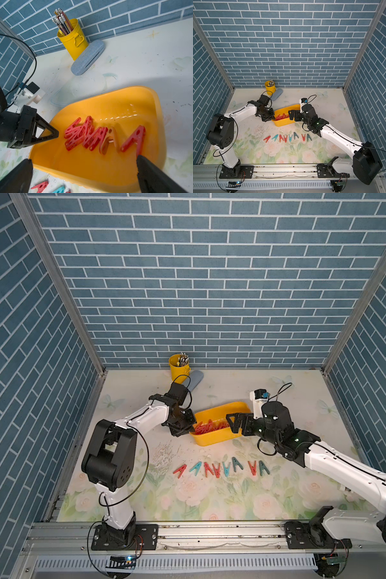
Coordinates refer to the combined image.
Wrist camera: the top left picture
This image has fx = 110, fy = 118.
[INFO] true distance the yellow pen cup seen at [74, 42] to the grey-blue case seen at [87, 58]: 77 mm.
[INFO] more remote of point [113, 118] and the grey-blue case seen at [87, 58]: The grey-blue case seen at [87, 58].
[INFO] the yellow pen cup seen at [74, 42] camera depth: 400 mm.
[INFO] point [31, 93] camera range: 228 mm.
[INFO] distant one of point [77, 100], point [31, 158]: Point [77, 100].
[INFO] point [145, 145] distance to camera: 208 mm.
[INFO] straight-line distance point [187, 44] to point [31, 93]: 426 mm.
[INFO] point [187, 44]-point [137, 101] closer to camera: Point [137, 101].
